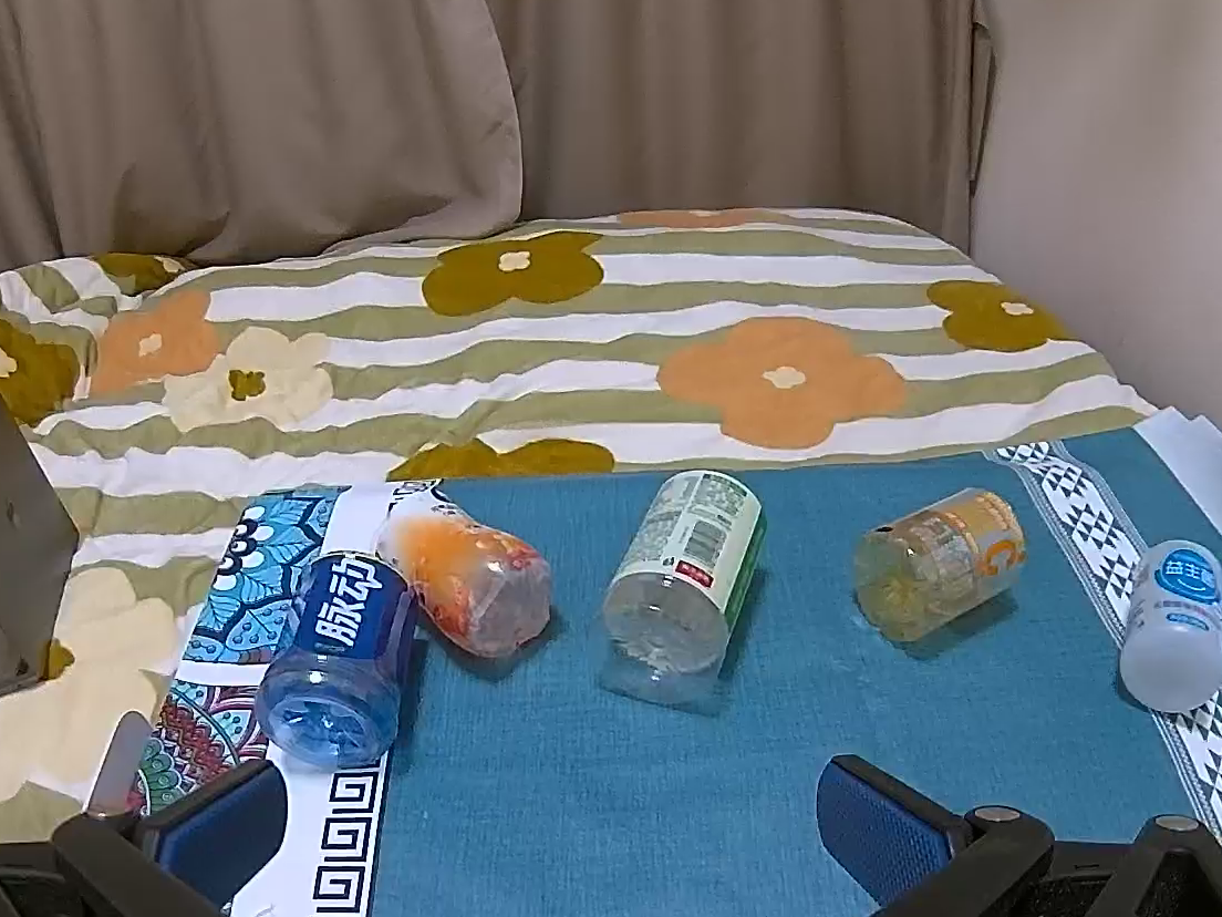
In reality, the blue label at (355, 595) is 0.044 meters wide.
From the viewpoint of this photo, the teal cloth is 0.342 meters away.
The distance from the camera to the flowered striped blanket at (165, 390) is 1.058 meters.
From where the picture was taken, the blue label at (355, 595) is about 0.375 meters away.
